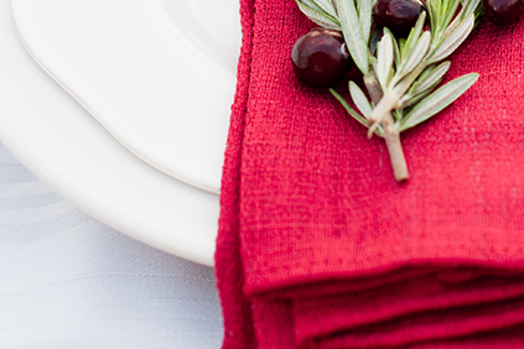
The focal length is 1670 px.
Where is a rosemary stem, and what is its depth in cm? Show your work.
Position in the image: (389, 133)
Opposite edges: (369, 74), (405, 181)
Apparent size = √((405 − 369)² + (181 − 74)²) = 113 px
True size ≈ 3.3 cm
Distance = focal length × true size ÷ apparent size = 1670 × 3.3 ÷ 113 = 48.8 cm
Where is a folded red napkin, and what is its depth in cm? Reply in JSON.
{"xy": [470, 166], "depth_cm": 48.7}
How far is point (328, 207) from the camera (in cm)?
48.3
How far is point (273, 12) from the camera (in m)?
0.539
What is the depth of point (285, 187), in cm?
48.7
